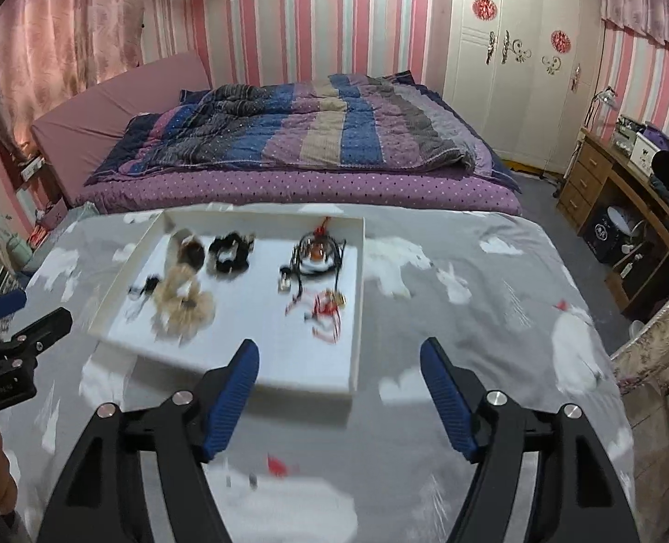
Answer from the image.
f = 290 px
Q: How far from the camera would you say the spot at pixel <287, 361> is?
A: I'd say 28.1 cm.
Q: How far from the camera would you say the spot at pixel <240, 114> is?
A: I'd say 142.5 cm.
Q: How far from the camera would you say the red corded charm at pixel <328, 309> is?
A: I'd say 32.4 cm.
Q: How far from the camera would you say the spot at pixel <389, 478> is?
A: I'd say 20.3 cm.
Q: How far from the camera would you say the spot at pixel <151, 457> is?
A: I'd say 19.6 cm.
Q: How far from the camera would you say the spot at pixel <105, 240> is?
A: I'd say 40.0 cm.
